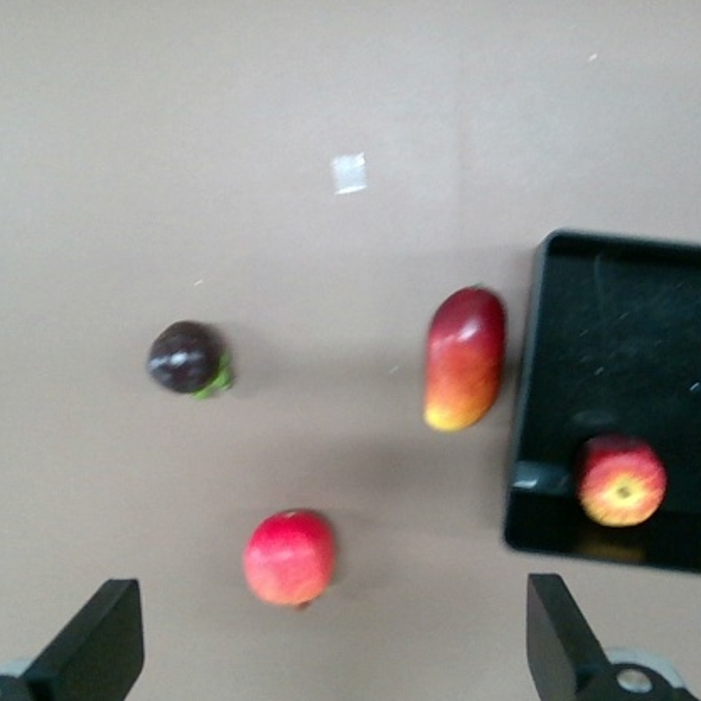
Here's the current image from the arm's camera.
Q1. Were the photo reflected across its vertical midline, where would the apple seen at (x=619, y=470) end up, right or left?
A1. left

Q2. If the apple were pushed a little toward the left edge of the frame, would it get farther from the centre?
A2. no

